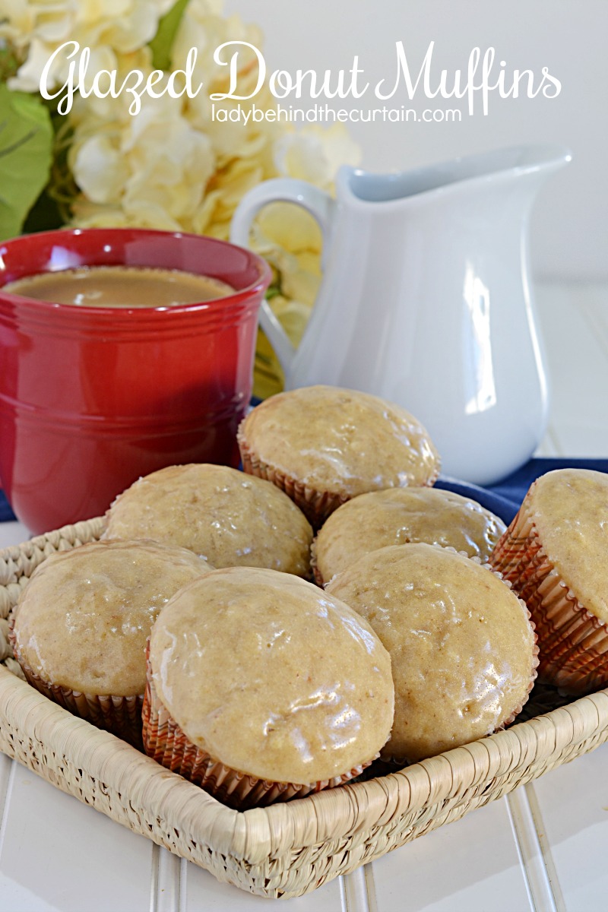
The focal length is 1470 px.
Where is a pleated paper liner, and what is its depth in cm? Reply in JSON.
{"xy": [213, 770], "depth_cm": 40.1}
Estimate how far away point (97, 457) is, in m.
0.542
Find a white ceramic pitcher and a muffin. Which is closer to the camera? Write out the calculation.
White ceramic pitcher: pixel (428, 299), depth ≈ 58.5 cm
Muffin: pixel (264, 688), depth ≈ 39.8 cm
Depths: 39.8 < 58.5
Answer: muffin
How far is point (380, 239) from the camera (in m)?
0.582
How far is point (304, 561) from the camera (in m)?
0.494
